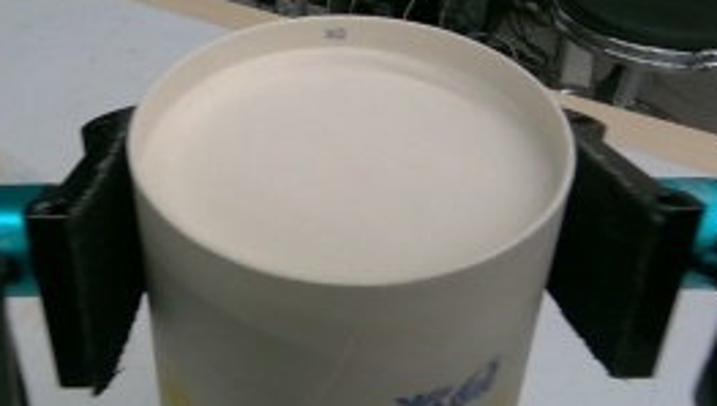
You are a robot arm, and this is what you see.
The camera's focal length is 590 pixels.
[request] Guess how far point (350, 241) is from the lens. In inches, please.
[reply] 2.9 inches from the camera.
[request] Guess how far point (699, 20) is from the lens. In inches, please.
[reply] 38.0 inches from the camera.
[request] Guess how far point (129, 388) is from the lens. In inches, please.
[reply] 9.1 inches from the camera.
[request] Guess how far point (663, 159) is from the lens. In inches, please.
[reply] 14.5 inches from the camera.
